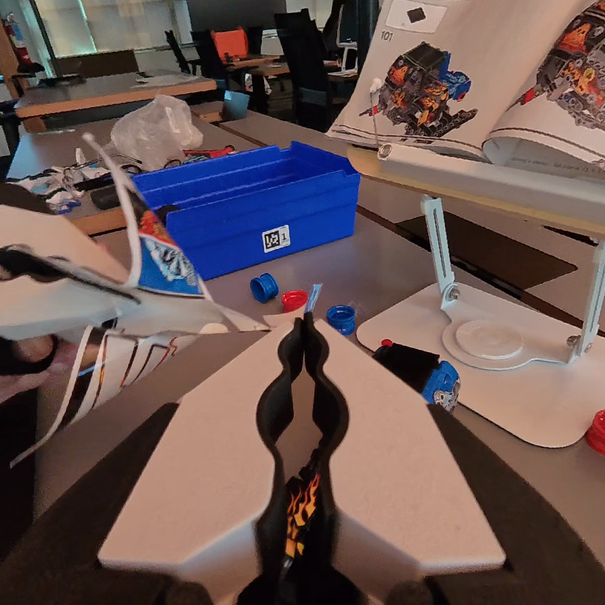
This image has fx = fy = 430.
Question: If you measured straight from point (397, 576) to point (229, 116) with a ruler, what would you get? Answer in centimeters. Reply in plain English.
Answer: roughly 169.7 centimeters

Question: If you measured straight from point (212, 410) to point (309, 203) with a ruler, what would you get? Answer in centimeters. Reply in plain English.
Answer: roughly 54.3 centimeters

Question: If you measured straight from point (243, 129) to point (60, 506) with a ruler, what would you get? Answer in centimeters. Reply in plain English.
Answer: roughly 138.0 centimeters

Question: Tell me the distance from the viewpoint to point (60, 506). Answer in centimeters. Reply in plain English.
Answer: I'd say 6.7 centimeters.

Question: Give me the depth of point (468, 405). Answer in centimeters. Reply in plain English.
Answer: Depth: 35.1 centimeters.

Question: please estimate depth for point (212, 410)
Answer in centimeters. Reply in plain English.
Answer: 8.9 centimeters.

